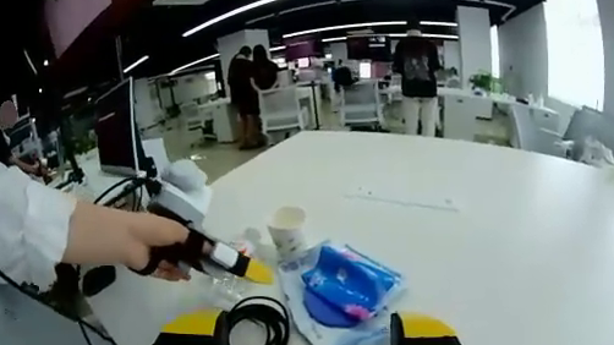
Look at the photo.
How much jaw opening does the paper cup at pixel (286, 226) require (m)? Format: JSON

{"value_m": 0.052}

From where this photo was taken, how far away is the paper cup at pixel (286, 226) (m)? Format: JSON

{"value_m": 0.450}

Estimate the physical length of the paper cup at pixel (286, 226) from the picture. (in m) Format: JSON

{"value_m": 0.091}

